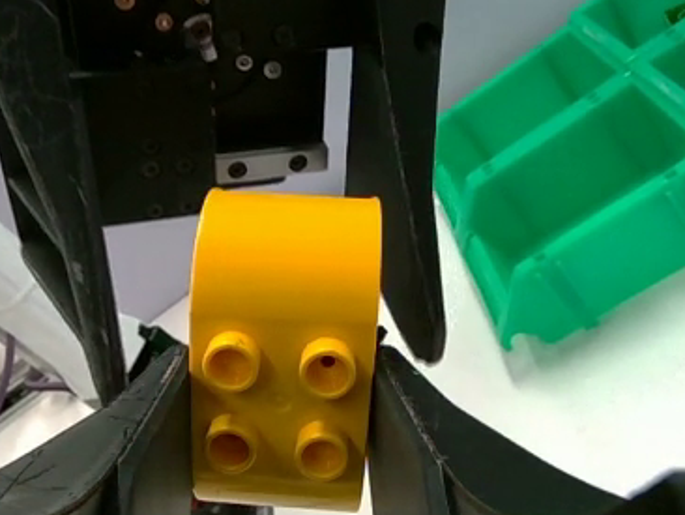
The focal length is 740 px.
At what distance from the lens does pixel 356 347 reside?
12.5 centimetres

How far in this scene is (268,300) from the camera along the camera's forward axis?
0.404ft

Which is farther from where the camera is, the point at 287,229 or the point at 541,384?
the point at 541,384

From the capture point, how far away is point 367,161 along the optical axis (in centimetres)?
20.2

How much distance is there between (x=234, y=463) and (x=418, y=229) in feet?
0.249

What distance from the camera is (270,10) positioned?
0.631 ft

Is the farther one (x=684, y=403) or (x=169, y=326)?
(x=169, y=326)

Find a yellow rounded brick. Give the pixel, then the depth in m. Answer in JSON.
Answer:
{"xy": [283, 371], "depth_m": 0.125}

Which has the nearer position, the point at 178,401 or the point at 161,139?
the point at 178,401

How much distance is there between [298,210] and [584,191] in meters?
0.479

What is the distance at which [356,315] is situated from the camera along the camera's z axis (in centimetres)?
12.4

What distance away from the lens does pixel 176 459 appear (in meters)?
0.117

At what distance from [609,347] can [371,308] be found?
407mm

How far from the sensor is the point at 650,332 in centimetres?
48.2

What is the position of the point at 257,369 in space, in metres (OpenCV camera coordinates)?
(-0.014, 0.019, 0.122)

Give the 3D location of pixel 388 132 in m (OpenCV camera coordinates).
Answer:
(0.011, -0.031, 0.185)

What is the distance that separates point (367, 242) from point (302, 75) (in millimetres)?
97

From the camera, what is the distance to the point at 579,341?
51.0 centimetres
